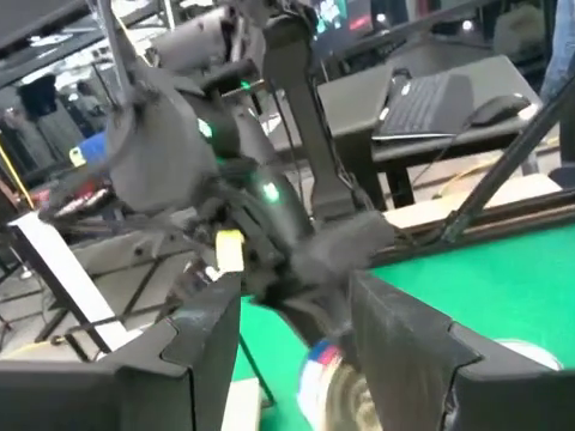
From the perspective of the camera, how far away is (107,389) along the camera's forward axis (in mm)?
34

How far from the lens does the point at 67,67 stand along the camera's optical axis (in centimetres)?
331.6

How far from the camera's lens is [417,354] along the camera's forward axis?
69mm

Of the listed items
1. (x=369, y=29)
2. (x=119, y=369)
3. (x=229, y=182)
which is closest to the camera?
(x=119, y=369)

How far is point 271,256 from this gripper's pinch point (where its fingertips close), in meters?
0.161

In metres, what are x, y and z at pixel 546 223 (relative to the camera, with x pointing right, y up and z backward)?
(0.377, -0.011, -0.586)

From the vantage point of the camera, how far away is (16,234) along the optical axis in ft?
5.497

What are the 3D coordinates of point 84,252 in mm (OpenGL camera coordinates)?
(-1977, -355, -3640)

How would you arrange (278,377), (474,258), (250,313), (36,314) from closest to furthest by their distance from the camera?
1. (278,377)
2. (474,258)
3. (250,313)
4. (36,314)

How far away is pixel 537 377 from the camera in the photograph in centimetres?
4.4

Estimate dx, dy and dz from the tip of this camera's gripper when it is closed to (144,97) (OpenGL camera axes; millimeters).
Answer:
(-80, 83, -94)

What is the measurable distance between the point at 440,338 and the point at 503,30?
368.0 centimetres

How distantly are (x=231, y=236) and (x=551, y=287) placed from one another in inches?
17.22

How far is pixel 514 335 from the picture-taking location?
0.454 meters

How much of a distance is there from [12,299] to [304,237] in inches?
156.29

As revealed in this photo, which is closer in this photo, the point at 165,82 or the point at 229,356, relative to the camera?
the point at 229,356

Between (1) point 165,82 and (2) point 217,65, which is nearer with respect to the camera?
(1) point 165,82

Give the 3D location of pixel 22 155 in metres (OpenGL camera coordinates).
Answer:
(-2.609, 0.596, -3.633)

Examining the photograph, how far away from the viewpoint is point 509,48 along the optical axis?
3.106 metres

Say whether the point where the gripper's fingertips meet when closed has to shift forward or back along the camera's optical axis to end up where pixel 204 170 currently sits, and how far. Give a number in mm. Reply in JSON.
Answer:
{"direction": "forward", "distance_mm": 102}

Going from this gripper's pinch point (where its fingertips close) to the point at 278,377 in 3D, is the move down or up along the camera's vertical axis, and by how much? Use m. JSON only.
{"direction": "down", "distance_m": 0.196}

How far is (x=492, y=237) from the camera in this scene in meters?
0.603

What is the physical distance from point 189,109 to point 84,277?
79.19 inches

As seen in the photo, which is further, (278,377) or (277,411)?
(278,377)

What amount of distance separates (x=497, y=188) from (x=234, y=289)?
0.570 metres

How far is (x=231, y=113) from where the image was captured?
0.267 metres
